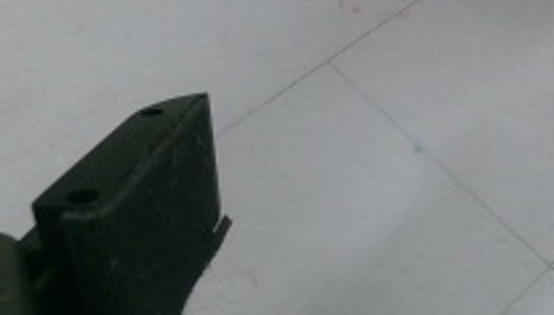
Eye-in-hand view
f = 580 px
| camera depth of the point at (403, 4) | 19.7 centimeters. |
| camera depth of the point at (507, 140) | 16.5 centimeters. |
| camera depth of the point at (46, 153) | 18.1 centimeters. |
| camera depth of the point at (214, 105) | 18.4 centimeters. |
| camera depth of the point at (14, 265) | 7.8 centimeters. |
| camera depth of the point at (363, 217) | 15.8 centimeters. |
